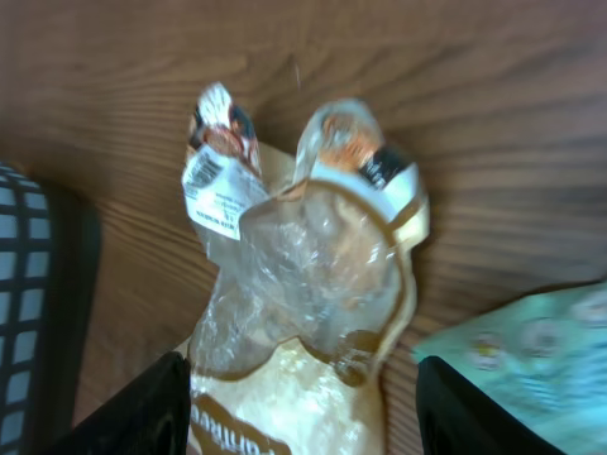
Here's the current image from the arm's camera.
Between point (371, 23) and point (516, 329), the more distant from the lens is point (371, 23).
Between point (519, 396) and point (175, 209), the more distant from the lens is point (175, 209).
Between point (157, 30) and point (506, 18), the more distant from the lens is point (157, 30).
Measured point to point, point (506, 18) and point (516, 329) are 12.4 centimetres apart.
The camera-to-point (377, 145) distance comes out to 16.1 centimetres.
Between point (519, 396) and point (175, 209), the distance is 24.8 centimetres.
